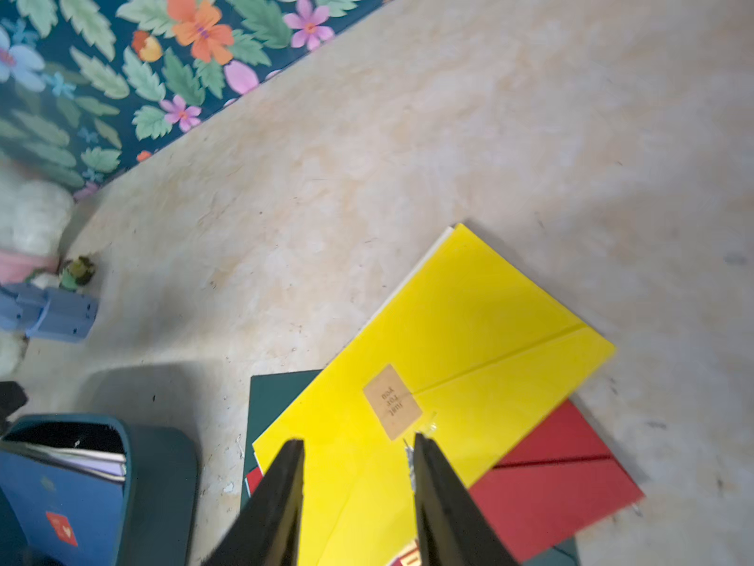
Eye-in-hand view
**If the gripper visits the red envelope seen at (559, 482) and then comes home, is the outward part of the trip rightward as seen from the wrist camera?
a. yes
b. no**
a. yes

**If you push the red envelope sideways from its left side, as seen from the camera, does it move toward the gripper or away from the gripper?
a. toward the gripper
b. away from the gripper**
b. away from the gripper

